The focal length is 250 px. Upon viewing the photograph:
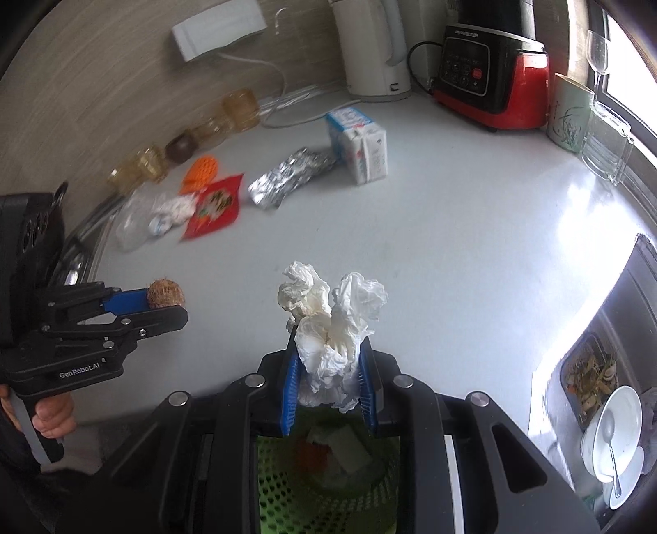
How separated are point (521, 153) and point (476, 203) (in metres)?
0.17

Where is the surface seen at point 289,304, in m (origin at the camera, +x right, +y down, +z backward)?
(-0.017, 0.015, -0.112)

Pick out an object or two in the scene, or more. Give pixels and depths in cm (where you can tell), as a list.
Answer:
- wine glass (598, 49)
- crumpled white tissue (333, 329): 10.1 cm
- white kettle (372, 45)

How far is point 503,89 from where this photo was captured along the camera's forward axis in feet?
0.80

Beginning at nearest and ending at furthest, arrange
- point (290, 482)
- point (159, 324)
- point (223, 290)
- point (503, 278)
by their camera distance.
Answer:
point (159, 324)
point (503, 278)
point (223, 290)
point (290, 482)

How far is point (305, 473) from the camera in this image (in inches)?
16.56

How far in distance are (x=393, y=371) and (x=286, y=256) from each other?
188mm

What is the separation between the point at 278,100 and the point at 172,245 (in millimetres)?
453

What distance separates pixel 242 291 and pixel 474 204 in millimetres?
263

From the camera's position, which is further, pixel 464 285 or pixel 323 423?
pixel 323 423

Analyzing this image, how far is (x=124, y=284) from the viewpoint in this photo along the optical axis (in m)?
0.30

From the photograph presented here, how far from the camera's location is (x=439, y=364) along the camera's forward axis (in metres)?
0.16

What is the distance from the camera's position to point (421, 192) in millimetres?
264

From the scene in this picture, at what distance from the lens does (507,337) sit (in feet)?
0.52

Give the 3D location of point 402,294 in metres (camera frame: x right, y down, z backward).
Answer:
(0.061, 0.020, -0.202)

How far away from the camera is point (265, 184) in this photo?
12.12 inches

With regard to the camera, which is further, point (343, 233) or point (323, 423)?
point (323, 423)

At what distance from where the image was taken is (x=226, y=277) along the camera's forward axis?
255 millimetres
